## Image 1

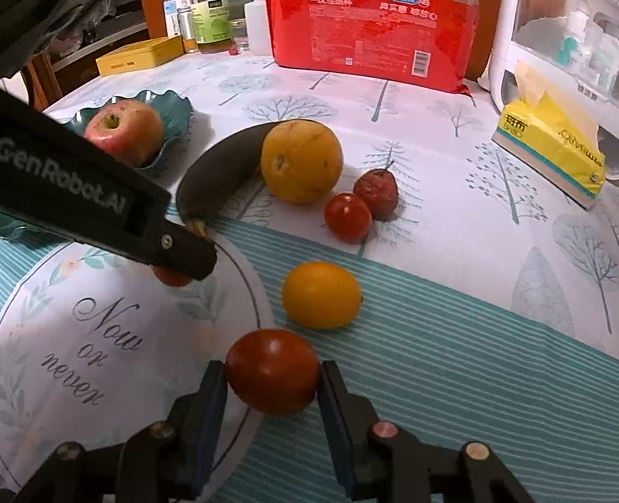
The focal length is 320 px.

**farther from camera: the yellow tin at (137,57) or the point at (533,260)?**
The yellow tin at (137,57) lies farther out.

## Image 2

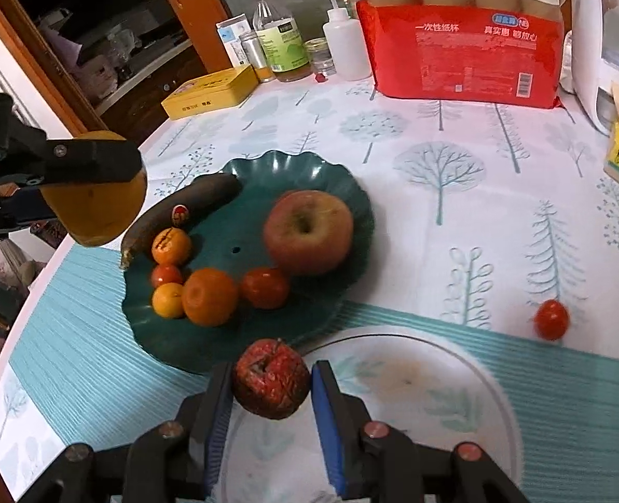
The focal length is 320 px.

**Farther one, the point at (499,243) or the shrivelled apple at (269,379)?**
The point at (499,243), by depth.

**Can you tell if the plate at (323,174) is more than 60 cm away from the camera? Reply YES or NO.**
NO

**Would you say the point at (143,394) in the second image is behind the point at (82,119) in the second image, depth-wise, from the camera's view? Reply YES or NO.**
NO

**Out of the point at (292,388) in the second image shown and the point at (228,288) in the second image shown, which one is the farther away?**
Looks like the point at (228,288) in the second image shown.

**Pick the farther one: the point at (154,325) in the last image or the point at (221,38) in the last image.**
The point at (221,38) in the last image sits farther back.

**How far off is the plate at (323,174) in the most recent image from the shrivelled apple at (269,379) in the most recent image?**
Straight line: 23.6 cm.

